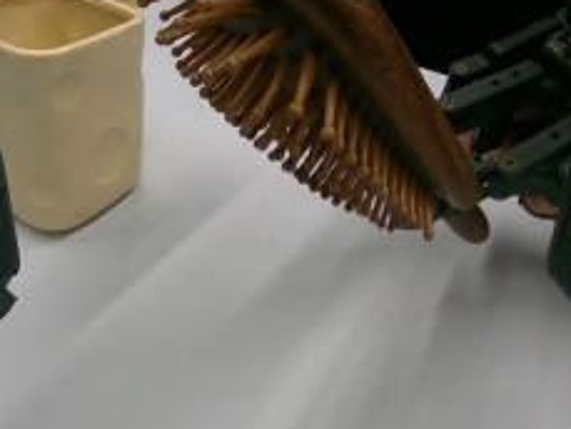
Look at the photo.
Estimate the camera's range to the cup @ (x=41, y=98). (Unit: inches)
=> I'd say 9.1 in.
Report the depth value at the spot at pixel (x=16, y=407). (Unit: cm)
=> 21.2 cm or so.
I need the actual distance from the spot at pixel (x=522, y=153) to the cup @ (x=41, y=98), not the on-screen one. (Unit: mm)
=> Just about 205 mm.
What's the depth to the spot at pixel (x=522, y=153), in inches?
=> I'd estimate 8.6 in.
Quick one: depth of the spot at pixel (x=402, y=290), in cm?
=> 30.4 cm from the camera.
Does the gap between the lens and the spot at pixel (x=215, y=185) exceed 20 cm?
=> Yes
